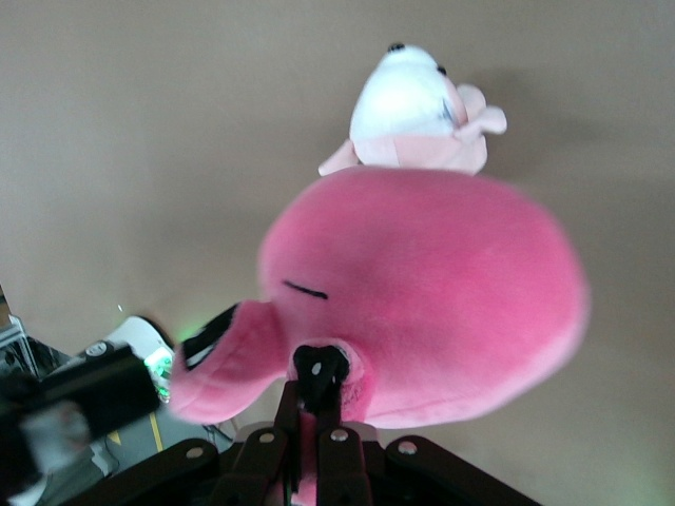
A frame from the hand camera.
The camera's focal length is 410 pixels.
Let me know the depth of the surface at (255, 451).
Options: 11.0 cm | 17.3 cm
11.0 cm
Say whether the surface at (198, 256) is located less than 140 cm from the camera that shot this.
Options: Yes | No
Yes
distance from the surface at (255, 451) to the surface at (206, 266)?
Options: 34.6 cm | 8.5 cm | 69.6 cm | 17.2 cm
69.6 cm
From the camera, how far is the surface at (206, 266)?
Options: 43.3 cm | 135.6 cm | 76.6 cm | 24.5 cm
76.6 cm
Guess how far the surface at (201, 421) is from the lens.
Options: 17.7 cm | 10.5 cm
17.7 cm
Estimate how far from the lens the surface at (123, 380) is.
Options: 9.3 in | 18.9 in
9.3 in
